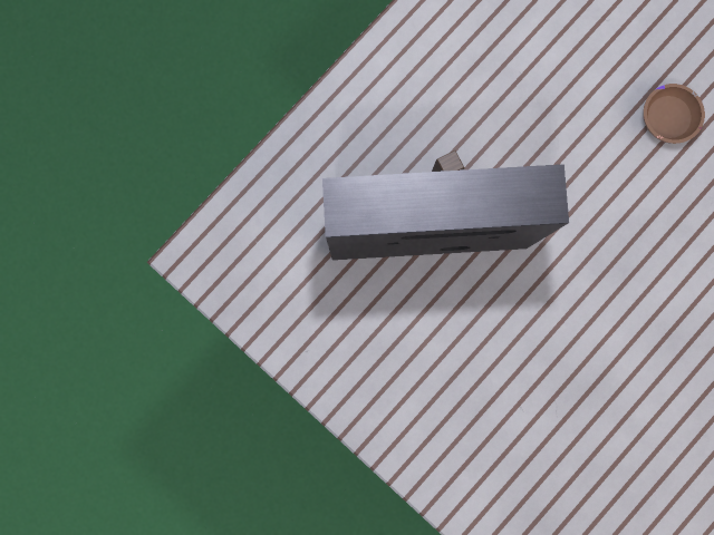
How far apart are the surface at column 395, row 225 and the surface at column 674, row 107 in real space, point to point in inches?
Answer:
11.8 inches
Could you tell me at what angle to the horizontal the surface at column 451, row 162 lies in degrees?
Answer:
0 degrees
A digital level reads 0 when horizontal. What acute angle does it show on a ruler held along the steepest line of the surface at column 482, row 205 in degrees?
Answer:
0 degrees
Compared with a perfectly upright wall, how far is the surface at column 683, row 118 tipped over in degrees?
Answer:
90 degrees
